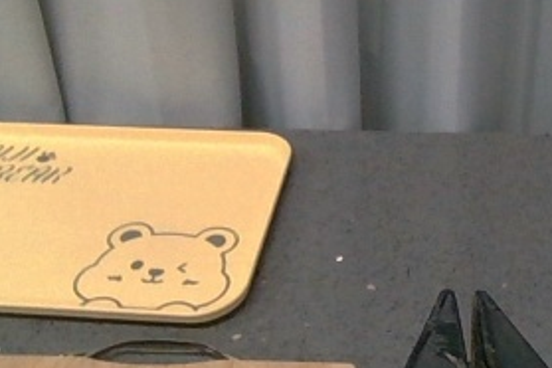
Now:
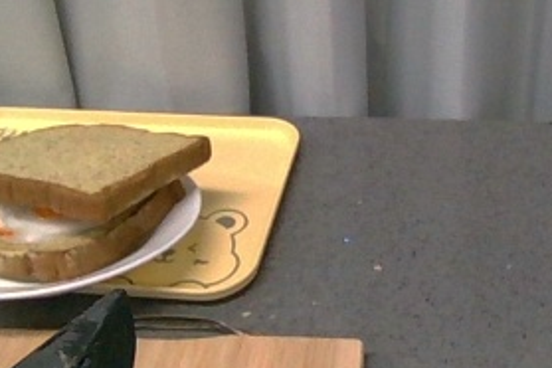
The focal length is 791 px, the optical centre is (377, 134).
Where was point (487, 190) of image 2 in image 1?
[483, 205]
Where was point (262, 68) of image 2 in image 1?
[253, 79]
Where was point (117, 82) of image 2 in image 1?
[107, 95]
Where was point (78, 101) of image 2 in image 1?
[66, 115]
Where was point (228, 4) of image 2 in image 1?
[218, 16]
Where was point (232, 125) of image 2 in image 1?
[222, 140]
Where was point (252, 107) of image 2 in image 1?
[244, 120]
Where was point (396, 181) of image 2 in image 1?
[390, 195]
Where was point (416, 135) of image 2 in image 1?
[410, 148]
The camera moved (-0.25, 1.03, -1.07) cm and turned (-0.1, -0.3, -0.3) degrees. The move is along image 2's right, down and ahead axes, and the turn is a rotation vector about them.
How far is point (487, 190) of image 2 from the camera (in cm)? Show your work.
Same point in image 1: (483, 205)
Lens distortion: small
Without the rotation = (483, 205) rotated by (0.1, 0.3, 0.3) degrees = (487, 204)
Shift in y = 204 − 190 = 14 px
Pixels from centre = 204 − 134 = 70 px
Depth = (focal length × move down − pixels from centre × move ahead) / shift = (791 × 1.03 − 70 × (-1.07)) / 14 = (814.73 − (-74.9)) / 14 = 889.63 / 14 = 63.5 cm
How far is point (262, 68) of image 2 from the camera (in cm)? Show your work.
Same point in image 1: (253, 79)
Lens distortion: small
Without the rotation = (253, 79) rotated by (0.1, 0.3, 0.3) degrees = (258, 77)
Shift in y = 77 − 68 = 9 px, too small to triangulate
Depth ≈ 74.6 cm
